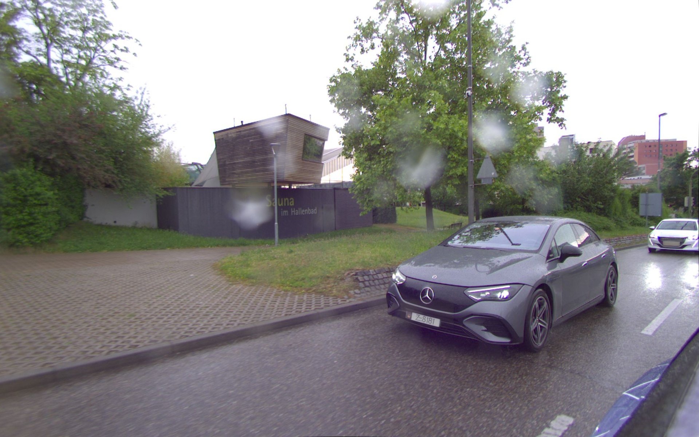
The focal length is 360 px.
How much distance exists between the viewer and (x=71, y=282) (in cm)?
709

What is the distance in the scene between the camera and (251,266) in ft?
28.3

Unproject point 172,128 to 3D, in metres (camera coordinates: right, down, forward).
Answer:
(-8.87, -4.28, 18.59)

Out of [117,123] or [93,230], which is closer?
[93,230]

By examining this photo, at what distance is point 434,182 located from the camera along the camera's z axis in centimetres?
2519

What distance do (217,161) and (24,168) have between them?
13538 millimetres

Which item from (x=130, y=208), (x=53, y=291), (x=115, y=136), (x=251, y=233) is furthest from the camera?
(x=251, y=233)

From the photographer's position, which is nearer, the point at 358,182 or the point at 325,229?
the point at 358,182

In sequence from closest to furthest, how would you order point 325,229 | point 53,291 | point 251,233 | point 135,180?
point 53,291 < point 135,180 < point 251,233 < point 325,229

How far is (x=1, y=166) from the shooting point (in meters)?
11.9

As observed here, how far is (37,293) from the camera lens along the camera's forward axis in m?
6.16

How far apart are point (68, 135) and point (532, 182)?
19373 millimetres

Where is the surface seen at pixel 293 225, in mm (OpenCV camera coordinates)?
(-3537, 726, 24999)

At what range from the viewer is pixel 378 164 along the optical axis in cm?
1708

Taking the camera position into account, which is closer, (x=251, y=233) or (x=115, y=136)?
(x=115, y=136)

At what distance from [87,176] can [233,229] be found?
8.49m

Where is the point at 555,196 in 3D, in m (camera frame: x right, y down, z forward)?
(11.36, -0.93, 19.52)

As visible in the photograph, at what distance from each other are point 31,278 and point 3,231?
5.85 m

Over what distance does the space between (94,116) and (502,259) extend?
15.7m

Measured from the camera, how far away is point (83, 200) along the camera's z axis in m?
17.0

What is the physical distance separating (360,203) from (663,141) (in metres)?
31.8

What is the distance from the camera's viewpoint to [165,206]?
63.8ft

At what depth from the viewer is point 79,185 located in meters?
15.4
